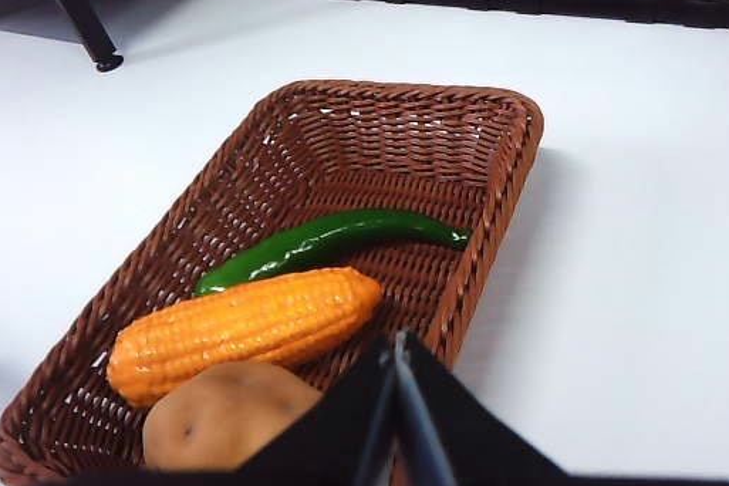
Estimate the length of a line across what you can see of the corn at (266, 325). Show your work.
True size: about 13.5 cm
Edges: (106, 368), (380, 295)
Size in pixels = sqrt((380 - 106)^2 + (368 - 295)^2) = 284 px
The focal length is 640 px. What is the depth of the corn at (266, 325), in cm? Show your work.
Distance = focal length * true size / size in pixels = 640 * 13.5 / 284 = 30.4 cm
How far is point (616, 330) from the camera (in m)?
0.335
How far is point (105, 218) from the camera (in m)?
0.493
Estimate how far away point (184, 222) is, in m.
0.370
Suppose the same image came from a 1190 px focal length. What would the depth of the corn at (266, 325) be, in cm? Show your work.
Distance = focal length * true size / size in pixels = 1190 * 13.5 / 284 = 56.6 cm
